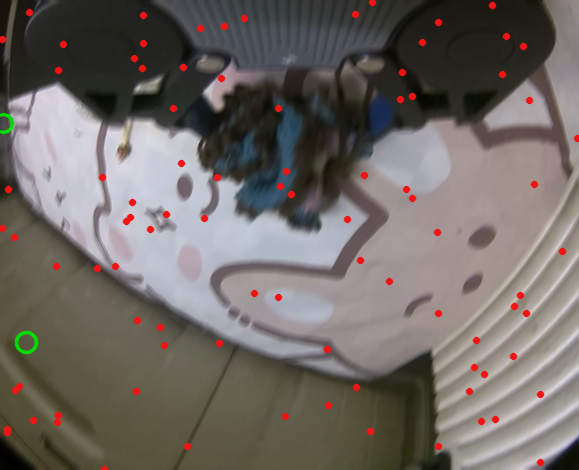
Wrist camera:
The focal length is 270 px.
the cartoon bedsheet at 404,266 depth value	195 millimetres
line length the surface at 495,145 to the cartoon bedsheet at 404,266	114 millimetres
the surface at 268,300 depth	248 millimetres
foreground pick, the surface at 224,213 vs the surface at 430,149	the surface at 430,149
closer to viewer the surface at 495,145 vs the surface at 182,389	the surface at 495,145
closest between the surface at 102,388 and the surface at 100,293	the surface at 102,388
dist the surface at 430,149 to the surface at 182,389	332 millimetres
